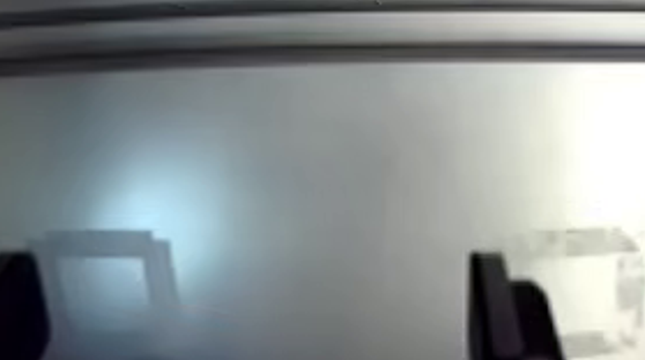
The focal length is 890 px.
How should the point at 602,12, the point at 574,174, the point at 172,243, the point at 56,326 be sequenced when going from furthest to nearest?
the point at 56,326
the point at 172,243
the point at 574,174
the point at 602,12

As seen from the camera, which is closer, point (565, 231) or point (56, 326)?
point (565, 231)

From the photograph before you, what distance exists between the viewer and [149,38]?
0.49m

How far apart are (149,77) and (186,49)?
2.6 cm

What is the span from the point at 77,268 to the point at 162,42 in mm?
159

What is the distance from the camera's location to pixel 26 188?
20.78 inches

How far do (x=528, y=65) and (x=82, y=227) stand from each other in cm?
28.5

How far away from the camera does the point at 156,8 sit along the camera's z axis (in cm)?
49.1

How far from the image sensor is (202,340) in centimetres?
57.3

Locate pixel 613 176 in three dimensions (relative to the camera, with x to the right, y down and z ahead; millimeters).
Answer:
(171, -2, 502)

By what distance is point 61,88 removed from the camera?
1.629 ft

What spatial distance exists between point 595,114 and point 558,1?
0.07 metres

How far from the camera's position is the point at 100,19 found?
49.4 cm

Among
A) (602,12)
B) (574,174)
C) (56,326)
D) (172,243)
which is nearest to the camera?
(602,12)

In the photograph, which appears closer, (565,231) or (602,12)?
(602,12)

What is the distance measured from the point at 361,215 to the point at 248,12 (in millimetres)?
136

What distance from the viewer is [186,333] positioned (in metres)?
0.57

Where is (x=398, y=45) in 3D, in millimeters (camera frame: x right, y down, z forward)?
(42, -75, 487)

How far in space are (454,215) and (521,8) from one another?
0.13 m

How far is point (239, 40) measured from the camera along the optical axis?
49.2cm

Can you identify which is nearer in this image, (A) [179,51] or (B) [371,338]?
(A) [179,51]

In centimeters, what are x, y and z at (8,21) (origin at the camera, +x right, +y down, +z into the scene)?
(-18.9, -9.3, 50.1)

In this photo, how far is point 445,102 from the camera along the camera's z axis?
1.597 ft
